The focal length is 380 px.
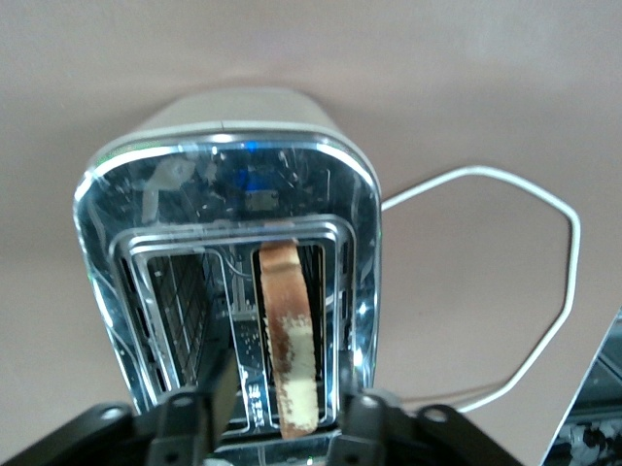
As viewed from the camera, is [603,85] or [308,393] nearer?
[308,393]

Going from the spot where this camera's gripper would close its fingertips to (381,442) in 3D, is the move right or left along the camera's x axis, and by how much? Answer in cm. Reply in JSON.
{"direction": "right", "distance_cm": 2.9}

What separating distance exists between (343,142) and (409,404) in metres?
0.478

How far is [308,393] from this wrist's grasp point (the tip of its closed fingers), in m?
0.037

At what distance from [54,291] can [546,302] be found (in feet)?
1.894

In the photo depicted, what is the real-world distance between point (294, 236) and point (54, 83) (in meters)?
0.261

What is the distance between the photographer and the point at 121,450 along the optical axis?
0.101 m

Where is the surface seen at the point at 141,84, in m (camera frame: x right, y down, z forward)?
(-0.143, -0.124, 0.309)

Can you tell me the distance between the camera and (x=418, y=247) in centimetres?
41.7

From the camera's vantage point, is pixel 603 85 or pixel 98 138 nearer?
pixel 98 138

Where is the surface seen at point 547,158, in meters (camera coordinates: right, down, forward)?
(0.244, -0.079, 0.388)

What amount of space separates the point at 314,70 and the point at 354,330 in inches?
8.76

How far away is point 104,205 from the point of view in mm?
168

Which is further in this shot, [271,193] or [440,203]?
[440,203]

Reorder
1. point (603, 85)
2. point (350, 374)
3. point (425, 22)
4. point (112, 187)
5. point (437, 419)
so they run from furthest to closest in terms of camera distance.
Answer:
point (603, 85) → point (425, 22) → point (112, 187) → point (350, 374) → point (437, 419)

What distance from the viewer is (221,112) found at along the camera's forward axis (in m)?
0.214

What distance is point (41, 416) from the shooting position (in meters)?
0.462

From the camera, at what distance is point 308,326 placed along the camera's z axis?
7.04 inches

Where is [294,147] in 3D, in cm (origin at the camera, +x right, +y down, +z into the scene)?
(-0.8, -3.9, 16.8)

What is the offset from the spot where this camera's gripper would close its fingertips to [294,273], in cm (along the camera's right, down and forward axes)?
(0.2, -4.1, 1.6)

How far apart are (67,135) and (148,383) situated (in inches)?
9.07

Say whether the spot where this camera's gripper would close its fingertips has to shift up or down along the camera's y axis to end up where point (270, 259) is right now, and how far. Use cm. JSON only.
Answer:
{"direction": "up", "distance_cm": 4.7}

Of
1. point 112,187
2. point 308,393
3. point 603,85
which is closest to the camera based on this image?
point 112,187

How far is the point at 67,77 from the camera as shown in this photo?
30.0 centimetres

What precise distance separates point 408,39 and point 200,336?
293mm

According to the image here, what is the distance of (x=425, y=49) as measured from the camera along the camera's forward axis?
32.5 centimetres

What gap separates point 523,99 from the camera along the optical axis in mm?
356
